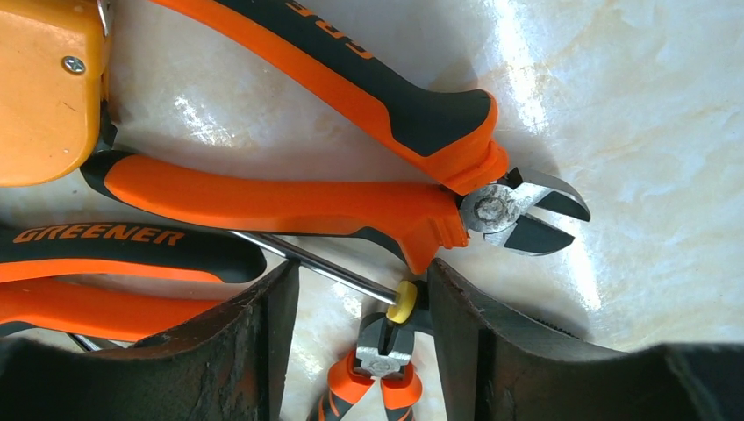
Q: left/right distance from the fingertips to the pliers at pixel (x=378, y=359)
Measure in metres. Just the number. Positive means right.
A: +0.007
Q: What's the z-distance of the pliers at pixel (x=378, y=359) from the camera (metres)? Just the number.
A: 0.169
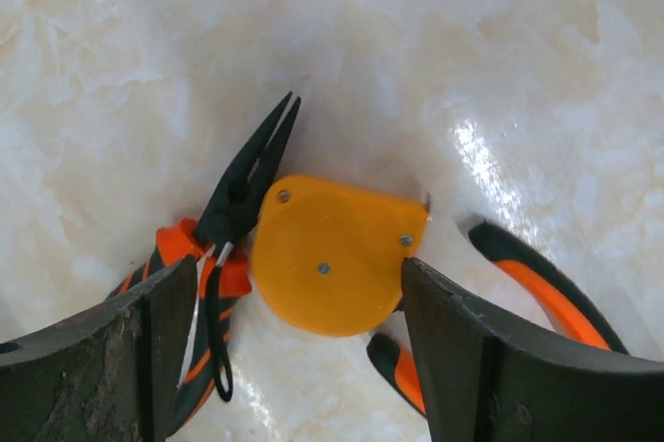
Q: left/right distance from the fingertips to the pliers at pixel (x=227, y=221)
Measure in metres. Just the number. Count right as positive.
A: -0.028
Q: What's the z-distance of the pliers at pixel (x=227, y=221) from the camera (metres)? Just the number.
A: 0.166
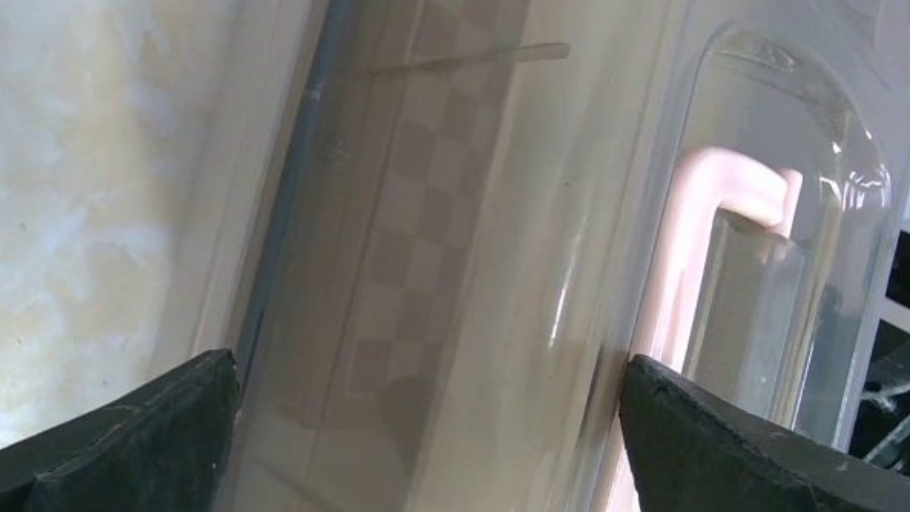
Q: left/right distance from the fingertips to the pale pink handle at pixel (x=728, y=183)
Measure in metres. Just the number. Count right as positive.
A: +0.077
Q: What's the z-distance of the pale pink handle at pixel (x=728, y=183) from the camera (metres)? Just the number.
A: 0.165
